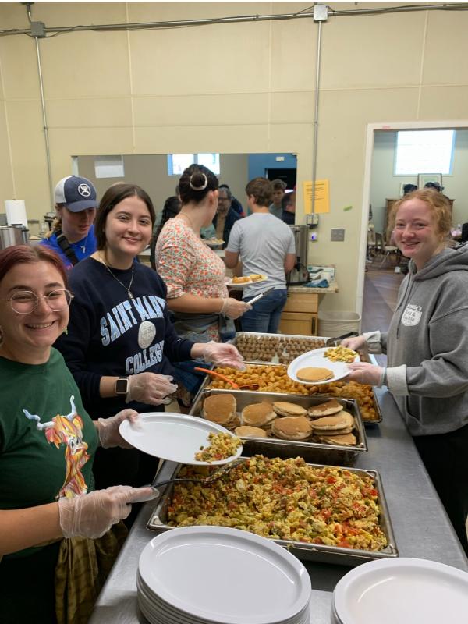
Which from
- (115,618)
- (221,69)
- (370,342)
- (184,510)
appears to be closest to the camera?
(115,618)

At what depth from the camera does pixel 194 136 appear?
4.27 metres

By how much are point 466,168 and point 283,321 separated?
325 inches

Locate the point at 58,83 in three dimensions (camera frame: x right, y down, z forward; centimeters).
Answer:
(-166, -215, 427)

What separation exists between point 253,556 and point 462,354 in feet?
2.92

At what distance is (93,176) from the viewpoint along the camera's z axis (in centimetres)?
459

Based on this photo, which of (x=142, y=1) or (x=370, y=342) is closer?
(x=370, y=342)

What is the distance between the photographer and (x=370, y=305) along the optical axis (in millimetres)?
6930

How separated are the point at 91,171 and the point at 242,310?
3100 millimetres

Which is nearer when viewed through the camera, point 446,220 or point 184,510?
point 184,510

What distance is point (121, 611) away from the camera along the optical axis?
878mm

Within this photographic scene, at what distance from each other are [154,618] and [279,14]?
4.42m

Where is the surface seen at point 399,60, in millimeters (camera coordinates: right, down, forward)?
(1412, -2143, 3855)

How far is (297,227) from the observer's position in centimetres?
396

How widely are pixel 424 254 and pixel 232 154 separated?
3.09m

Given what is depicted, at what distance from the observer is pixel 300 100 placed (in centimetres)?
406

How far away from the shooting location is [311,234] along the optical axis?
4.33 metres

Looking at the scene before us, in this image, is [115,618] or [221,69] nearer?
[115,618]

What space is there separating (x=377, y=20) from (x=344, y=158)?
1.12 metres

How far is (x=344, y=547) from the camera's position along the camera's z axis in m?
0.98

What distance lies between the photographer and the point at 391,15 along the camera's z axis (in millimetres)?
3785

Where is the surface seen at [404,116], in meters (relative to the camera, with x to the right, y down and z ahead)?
(1.50, -1.71, 3.97)

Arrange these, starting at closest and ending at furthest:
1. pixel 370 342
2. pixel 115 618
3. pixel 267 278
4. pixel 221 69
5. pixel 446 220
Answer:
pixel 115 618 → pixel 446 220 → pixel 370 342 → pixel 267 278 → pixel 221 69
